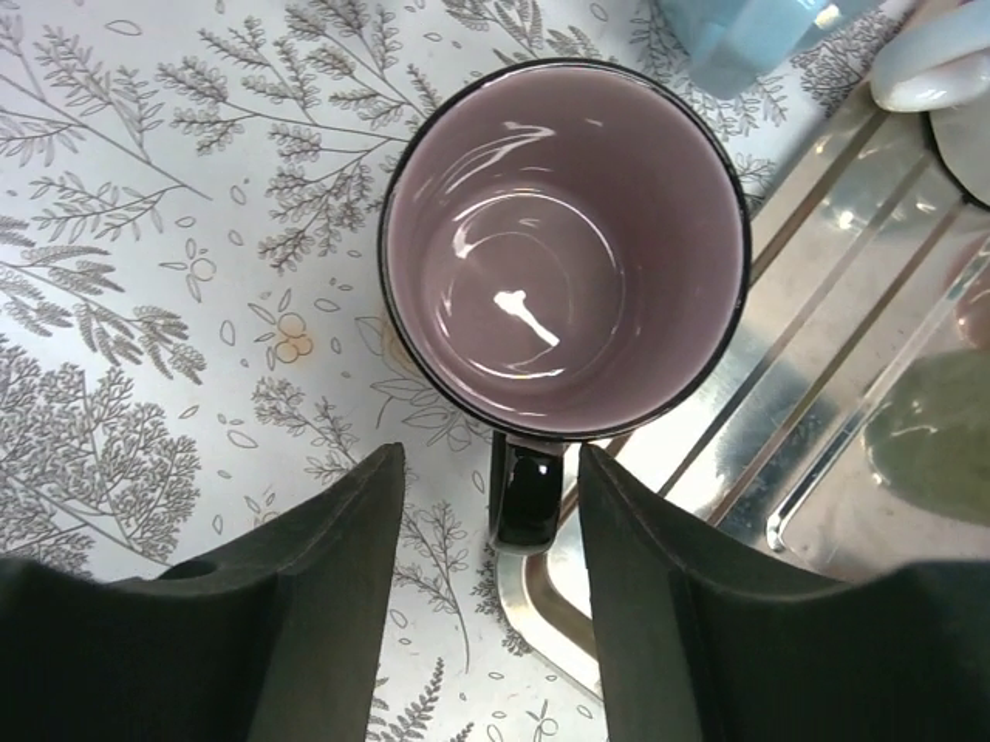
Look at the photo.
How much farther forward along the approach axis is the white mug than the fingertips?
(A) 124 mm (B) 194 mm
(A) 124 mm
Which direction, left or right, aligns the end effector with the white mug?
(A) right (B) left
(A) right
